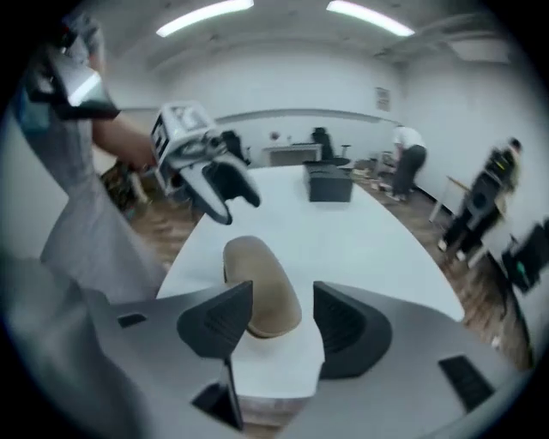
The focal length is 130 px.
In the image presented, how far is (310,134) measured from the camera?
246.3cm

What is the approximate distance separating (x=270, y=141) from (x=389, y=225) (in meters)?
2.535

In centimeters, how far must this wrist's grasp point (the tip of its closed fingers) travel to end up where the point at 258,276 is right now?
5.2

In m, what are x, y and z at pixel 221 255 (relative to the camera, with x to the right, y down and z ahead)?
(-0.119, 0.082, 0.258)

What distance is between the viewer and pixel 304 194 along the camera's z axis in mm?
460

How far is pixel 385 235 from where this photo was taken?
27.5cm

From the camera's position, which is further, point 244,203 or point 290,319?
point 244,203

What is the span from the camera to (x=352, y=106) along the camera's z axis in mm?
2036

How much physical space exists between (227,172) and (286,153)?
262.4cm

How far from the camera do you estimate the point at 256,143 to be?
258.3 centimetres

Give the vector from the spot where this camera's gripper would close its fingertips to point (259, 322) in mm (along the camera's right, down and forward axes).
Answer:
(-12, 62, 10)

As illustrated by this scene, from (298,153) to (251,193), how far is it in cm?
269.9

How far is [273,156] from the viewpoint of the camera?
2.533m

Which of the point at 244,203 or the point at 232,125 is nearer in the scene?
the point at 244,203

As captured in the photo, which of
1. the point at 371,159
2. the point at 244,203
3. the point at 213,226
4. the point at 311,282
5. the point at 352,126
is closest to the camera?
the point at 311,282

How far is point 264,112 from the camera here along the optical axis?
2.203 meters

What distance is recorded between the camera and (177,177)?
0.152 meters

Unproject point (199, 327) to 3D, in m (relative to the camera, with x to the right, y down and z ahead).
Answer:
(-0.040, 0.056, 0.048)

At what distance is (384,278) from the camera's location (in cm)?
19.3

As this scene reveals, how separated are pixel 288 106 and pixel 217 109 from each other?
1.469 metres

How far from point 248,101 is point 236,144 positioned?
0.921 meters

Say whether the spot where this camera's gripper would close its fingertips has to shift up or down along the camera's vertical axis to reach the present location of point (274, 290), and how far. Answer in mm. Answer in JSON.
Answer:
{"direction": "down", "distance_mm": 32}

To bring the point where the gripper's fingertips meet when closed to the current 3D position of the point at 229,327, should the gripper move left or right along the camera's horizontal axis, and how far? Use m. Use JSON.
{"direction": "left", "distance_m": 0.026}

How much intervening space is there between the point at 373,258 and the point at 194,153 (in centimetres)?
37.7

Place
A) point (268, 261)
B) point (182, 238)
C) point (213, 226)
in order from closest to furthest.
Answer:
point (268, 261), point (213, 226), point (182, 238)

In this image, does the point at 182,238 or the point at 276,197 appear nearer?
the point at 276,197

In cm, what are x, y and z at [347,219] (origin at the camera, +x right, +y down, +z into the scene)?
(19.5, 0.6, 33.3)
